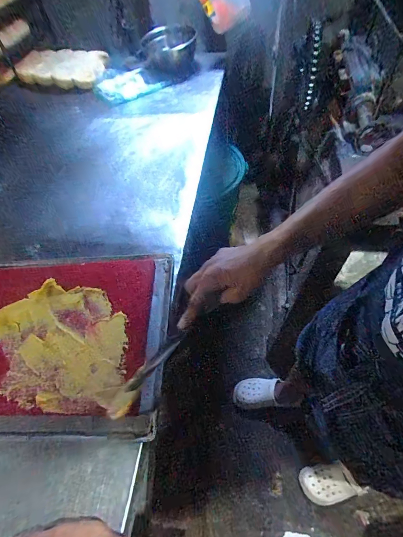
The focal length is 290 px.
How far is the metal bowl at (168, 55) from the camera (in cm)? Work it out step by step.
Opposite edges: (140, 47), (196, 47)
Actual span ≈ 20.2 cm
Apparent span = 196 - 140 = 56 px
Distance = focal length * actual span / apparent span = 290 * 20.2 / 56 = 104.6 cm
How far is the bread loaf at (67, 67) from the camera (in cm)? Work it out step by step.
Opposite edges: (15, 65), (105, 70)
Actual span ≈ 33.9 cm
Apparent span = sqrt((105 - 15)^2 + (70 - 65)^2) = 90 px
Distance = focal length * actual span / apparent span = 290 * 33.9 / 90 = 109.2 cm
